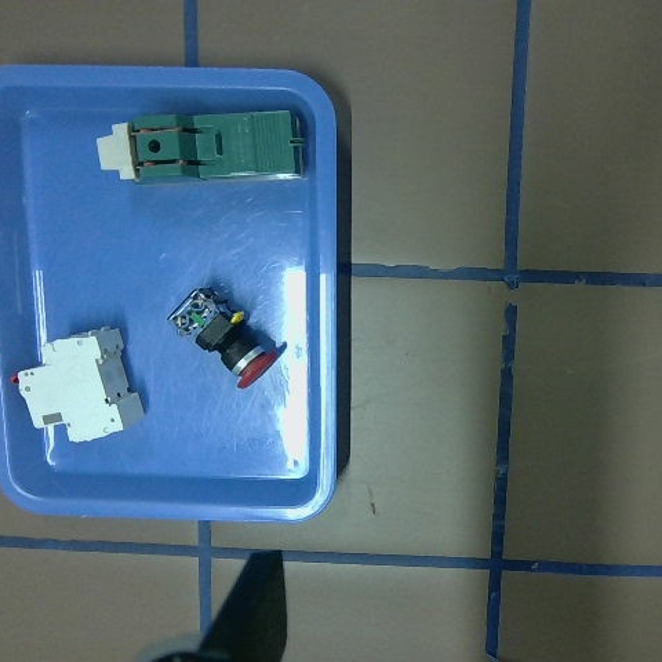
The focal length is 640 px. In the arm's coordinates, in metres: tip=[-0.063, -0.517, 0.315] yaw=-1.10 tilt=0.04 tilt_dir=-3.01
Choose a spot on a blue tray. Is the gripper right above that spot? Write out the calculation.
Blue tray: pixel (84, 248)
Going straight down, the gripper lands at: (449, 340)
Gap right in the image ~ -0.279 m
Gap up in the image ~ 0.077 m
Image right, in the arm's axes = (cos(yaw), sin(yaw)) = (cos(-1.10), sin(-1.10)) = (0.454, -0.891)
Image up, in the arm's axes = (-sin(yaw), cos(yaw)) = (0.891, 0.454)
Move = gap right * image right + gap up * image up = -0.279 * (0.454, -0.891) + 0.077 * (0.891, 0.454) = (-0.058, 0.284) m
Goal = tip + move = (-0.063, -0.517) + (-0.058, 0.284) = (-0.121, -0.233) m
Distance to move = sqrt((-0.058)**2 + 0.284**2) = 0.290 m
Lined up (within 0.02 m)? 0.290 >= 0.02, so no
